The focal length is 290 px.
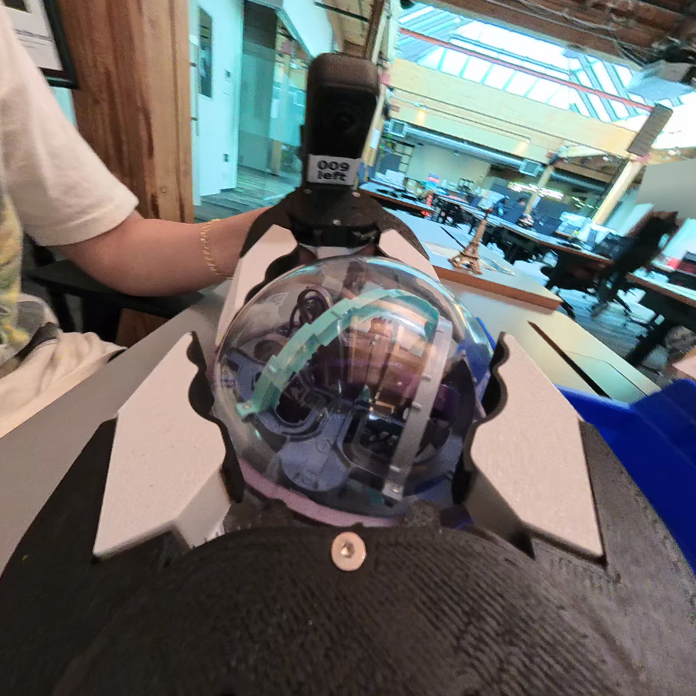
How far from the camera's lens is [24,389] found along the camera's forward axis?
0.800ft

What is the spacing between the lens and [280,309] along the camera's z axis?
0.466ft

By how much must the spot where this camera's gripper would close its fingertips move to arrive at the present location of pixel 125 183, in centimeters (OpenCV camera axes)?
(-51.9, -36.9, 52.8)

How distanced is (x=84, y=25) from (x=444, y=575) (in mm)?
975

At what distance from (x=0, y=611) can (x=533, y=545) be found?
0.09 m

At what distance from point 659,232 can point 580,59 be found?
4293mm

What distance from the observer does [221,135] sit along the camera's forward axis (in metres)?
4.29

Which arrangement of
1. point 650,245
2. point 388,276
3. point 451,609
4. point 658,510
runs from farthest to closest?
point 650,245
point 658,510
point 388,276
point 451,609

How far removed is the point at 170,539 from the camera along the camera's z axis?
5.6cm

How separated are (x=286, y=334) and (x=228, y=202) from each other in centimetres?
502.9

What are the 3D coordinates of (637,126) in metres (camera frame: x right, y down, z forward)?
(4.938, -3.780, 4.988)

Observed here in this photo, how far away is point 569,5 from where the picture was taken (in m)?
3.67

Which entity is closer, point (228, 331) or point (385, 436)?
point (385, 436)

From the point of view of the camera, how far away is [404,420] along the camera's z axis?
12.0 centimetres

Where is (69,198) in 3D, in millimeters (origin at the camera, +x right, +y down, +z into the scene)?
(-290, -155, 303)

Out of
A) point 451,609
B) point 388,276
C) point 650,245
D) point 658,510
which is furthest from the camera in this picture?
point 650,245

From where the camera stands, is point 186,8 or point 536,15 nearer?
point 186,8

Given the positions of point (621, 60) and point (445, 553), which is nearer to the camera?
point (445, 553)

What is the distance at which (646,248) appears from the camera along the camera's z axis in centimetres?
283.4

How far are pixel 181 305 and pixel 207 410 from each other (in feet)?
1.19

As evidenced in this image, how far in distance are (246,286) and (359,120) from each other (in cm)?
12.8

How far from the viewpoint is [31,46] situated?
496 millimetres

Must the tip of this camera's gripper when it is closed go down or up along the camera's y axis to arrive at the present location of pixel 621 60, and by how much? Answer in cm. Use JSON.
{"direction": "up", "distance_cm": 383.4}

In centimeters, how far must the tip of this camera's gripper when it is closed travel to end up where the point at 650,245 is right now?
403.4

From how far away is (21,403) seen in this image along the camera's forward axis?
0.781 ft

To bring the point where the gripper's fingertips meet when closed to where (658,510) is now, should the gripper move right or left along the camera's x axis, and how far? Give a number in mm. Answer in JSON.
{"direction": "right", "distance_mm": 278}

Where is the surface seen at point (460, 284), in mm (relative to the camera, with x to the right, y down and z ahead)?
(295, -166, 768)
